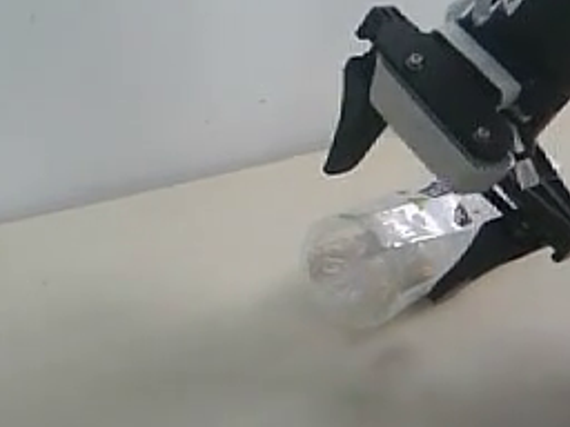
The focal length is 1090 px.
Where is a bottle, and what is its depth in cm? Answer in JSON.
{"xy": [377, 254], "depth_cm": 57.8}
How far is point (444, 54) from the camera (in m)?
0.48
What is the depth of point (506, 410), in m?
0.55
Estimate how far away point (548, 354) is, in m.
0.60
